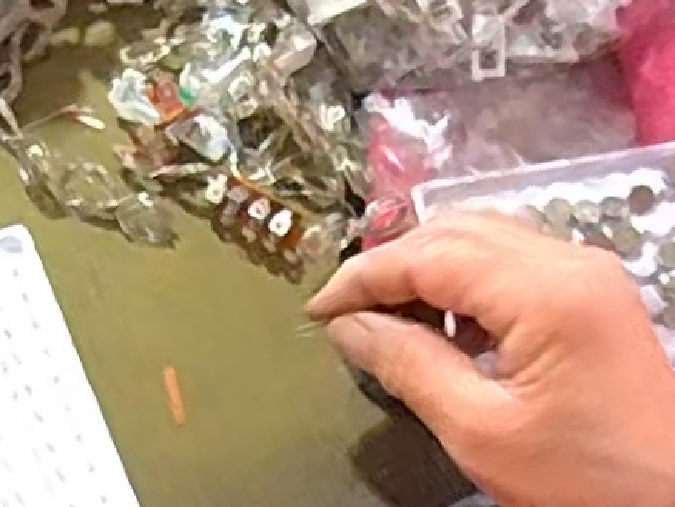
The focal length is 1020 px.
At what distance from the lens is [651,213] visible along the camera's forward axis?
42.6 centimetres

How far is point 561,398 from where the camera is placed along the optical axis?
0.291m

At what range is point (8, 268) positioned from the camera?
1.242ft

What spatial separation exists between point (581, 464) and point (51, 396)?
0.185 meters

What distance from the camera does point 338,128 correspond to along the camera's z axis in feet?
1.420

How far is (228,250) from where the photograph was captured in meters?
0.413

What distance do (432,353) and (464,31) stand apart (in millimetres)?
151

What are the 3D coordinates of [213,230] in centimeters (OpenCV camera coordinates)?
(-5.1, -1.0, 41.4)

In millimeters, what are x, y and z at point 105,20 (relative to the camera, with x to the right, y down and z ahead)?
(-105, -106, 450)

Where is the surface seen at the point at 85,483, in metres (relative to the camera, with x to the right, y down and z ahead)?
(-0.088, 0.080, 0.351)

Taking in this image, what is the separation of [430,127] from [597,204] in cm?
7.5

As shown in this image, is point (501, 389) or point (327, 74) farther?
point (327, 74)

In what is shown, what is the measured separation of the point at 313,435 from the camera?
388 millimetres

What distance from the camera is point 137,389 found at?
38.2 cm

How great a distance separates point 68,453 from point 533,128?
233mm

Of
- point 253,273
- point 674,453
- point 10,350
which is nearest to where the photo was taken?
point 674,453

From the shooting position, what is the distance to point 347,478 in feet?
1.254

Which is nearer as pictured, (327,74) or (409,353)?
(409,353)

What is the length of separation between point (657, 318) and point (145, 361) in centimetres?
20.0

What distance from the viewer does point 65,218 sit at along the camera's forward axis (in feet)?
1.345

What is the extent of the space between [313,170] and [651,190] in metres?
0.136

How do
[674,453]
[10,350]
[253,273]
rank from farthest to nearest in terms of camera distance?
[253,273]
[10,350]
[674,453]

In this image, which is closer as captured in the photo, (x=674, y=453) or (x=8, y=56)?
(x=674, y=453)
